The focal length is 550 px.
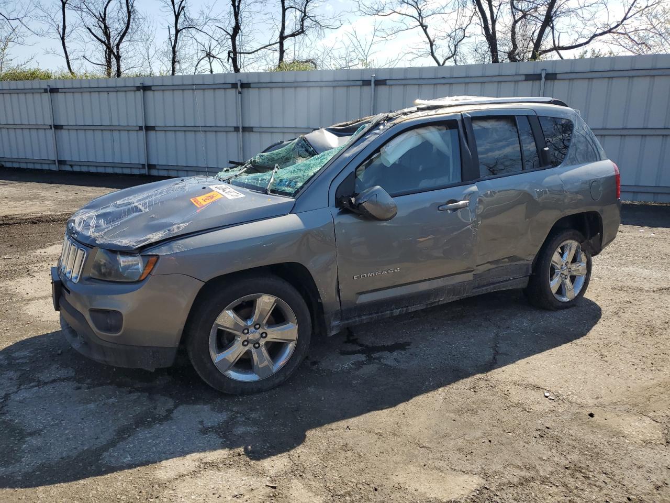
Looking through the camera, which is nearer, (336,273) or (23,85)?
(336,273)

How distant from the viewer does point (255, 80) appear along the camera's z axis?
13.0 meters

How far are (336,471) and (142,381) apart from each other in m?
1.59

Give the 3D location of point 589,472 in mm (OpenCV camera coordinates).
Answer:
(1270, 1103, 2729)

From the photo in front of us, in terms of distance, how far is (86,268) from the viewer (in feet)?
10.9

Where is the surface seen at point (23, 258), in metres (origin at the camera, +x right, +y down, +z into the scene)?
(-3.75, 0.09, 6.59)

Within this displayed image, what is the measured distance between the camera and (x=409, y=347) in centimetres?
420

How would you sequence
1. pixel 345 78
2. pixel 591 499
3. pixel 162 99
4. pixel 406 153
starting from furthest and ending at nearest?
pixel 162 99 > pixel 345 78 > pixel 406 153 > pixel 591 499

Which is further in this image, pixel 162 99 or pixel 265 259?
pixel 162 99

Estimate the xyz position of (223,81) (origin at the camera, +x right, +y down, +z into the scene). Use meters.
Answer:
(-2.72, -4.16, 13.40)

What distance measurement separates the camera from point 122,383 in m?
3.60

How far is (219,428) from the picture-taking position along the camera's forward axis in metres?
3.10

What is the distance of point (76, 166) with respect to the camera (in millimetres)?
15945

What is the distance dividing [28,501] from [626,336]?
13.9 feet

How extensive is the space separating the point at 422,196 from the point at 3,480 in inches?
117

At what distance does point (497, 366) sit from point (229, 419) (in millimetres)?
1913

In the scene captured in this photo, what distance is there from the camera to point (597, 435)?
3055mm

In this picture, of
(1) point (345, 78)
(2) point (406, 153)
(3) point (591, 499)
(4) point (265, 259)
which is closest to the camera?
(3) point (591, 499)

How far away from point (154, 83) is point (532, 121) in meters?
12.0

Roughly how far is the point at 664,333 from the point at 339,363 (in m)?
2.71

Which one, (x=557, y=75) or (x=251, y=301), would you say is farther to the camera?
(x=557, y=75)

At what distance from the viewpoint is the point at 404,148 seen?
3965mm

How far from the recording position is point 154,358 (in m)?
3.21
